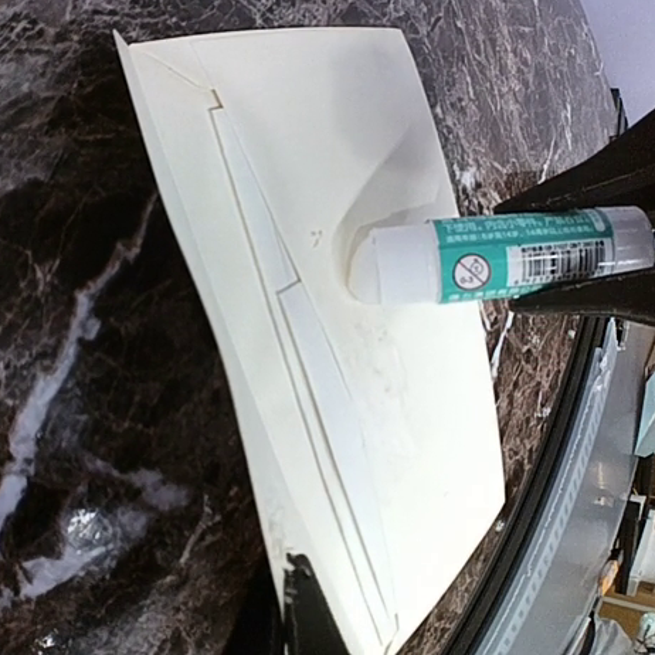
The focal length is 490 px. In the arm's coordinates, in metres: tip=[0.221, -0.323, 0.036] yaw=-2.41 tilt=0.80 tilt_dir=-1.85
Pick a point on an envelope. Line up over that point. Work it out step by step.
Envelope: pixel (292, 141)
Spot straight below the gripper: (221, 537)
Error right in the image ≈ 0.023 m
Error up in the image ≈ 0.099 m
Image right, in the arm's axes = (cos(yaw), sin(yaw)) = (cos(-2.41), sin(-2.41)) = (-0.744, -0.668)
Image up, in the arm's axes = (-sin(yaw), cos(yaw)) = (0.668, -0.744)
Move = error right · image right + error up · image up = 0.023 · (-0.744, -0.668) + 0.099 · (0.668, -0.744) = (0.049, -0.089) m
Goal = tip + move = (0.221, -0.323) + (0.049, -0.089) = (0.270, -0.412) m
Length of the move = √(0.049² + (-0.089)²) = 0.102 m
Lined up to begin with (within 0.02 m)? 0.102 ≥ 0.02, so no
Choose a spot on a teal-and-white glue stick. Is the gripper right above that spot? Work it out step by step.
Teal-and-white glue stick: pixel (488, 257)
Spot straight below the gripper: (221, 537)
Error right in the image ≈ 0.057 m
Error up in the image ≈ 0.067 m
Image right, in the arm's axes = (cos(yaw), sin(yaw)) = (cos(-2.41), sin(-2.41)) = (-0.744, -0.668)
Image up, in the arm's axes = (-sin(yaw), cos(yaw)) = (0.668, -0.744)
Move = error right · image right + error up · image up = 0.057 · (-0.744, -0.668) + 0.067 · (0.668, -0.744) = (0.002, -0.088) m
Goal = tip + move = (0.221, -0.323) + (0.002, -0.088) = (0.223, -0.411) m
Length of the move = √(0.002² + (-0.088)²) = 0.088 m
Lined up (within 0.02 m)? 0.088 ≥ 0.02, so no
